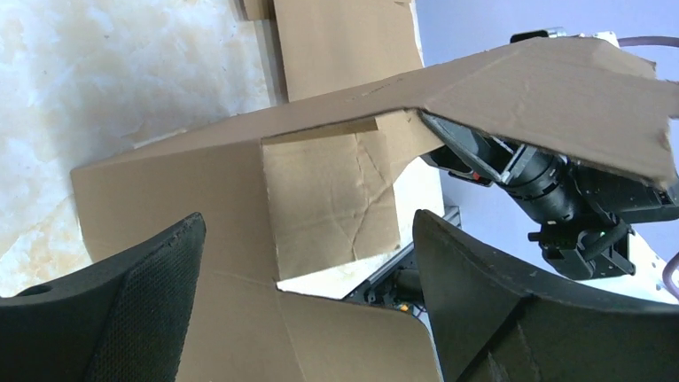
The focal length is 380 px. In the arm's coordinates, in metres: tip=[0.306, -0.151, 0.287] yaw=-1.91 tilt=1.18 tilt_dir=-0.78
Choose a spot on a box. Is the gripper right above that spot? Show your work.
Box: pixel (222, 187)
Where the gripper would land: (296, 218)
Gap right in the image ≈ -0.014 m
Gap up in the image ≈ 0.013 m
Image right, in the arm's axes = (cos(yaw), sin(yaw)) = (cos(-1.91), sin(-1.91)) = (-0.333, -0.943)
Image up, in the arm's axes = (-sin(yaw), cos(yaw)) = (0.943, -0.333)
Move = gap right × image right + gap up × image up = -0.014 × (-0.333, -0.943) + 0.013 × (0.943, -0.333) = (0.017, 0.009) m
New position = tip + move = (0.306, -0.151) + (0.017, 0.009) = (0.323, -0.142) m
Length of the move = √(0.017² + 0.009²) = 0.019 m
Lined up (within 0.02 m)? 0.019 < 0.02, so yes
